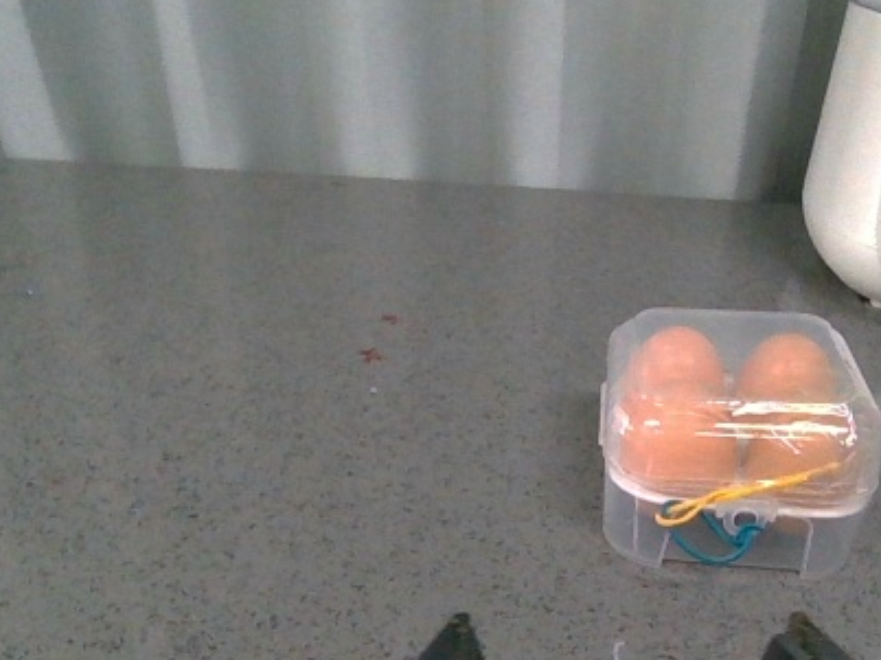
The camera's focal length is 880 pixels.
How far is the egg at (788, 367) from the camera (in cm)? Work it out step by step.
Real size ≈ 3.3 cm
Endpoints: (744, 367), (831, 367)
Apparent size = 831 - 744 = 87 px
Distance = focal length * real size / apparent size = 880 * 3.3 / 87 = 33.4 cm
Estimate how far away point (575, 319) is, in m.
0.518
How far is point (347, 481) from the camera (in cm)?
36.5
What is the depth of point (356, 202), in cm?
70.8
